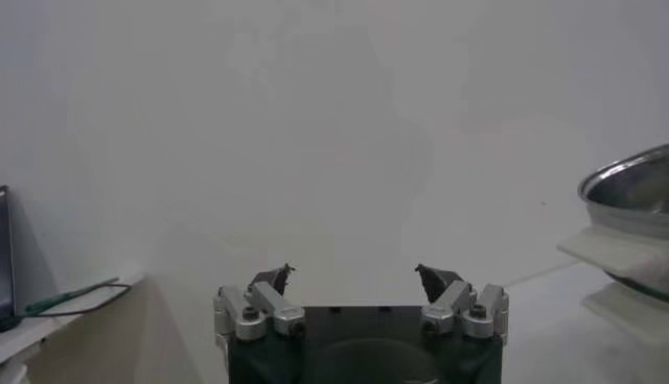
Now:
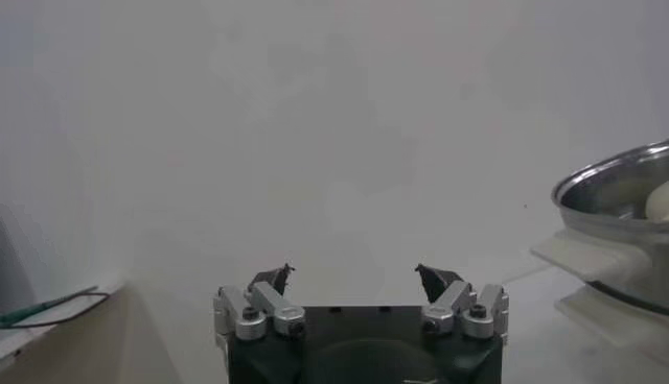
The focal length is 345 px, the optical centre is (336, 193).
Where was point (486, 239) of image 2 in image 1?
[504, 237]
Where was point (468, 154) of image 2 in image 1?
[487, 151]
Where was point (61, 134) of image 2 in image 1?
[84, 128]
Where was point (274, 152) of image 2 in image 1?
[292, 148]
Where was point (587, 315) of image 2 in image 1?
[617, 312]
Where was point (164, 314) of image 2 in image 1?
[182, 307]
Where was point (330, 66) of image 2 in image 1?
[349, 61]
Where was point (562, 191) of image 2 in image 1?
[589, 187]
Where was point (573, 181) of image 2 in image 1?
[599, 177]
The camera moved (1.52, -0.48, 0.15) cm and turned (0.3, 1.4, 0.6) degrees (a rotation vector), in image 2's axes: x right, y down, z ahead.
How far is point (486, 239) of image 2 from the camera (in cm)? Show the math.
Match in image 1: (504, 237)
Lens distortion: small
Corrected for the turn = (504, 237) rotated by (-0.3, -1.4, -0.6) degrees = (494, 237)
Shift in x = 494 − 486 = 8 px, too small to triangulate
Depth ≈ 64.8 cm
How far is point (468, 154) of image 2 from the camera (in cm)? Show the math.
Match in image 1: (487, 151)
Lens distortion: small
Corrected for the turn = (487, 151) rotated by (-0.3, -1.4, -0.6) degrees = (477, 152)
Shift in x = 477 − 468 = 9 px, too small to triangulate
Depth ≈ 62.5 cm
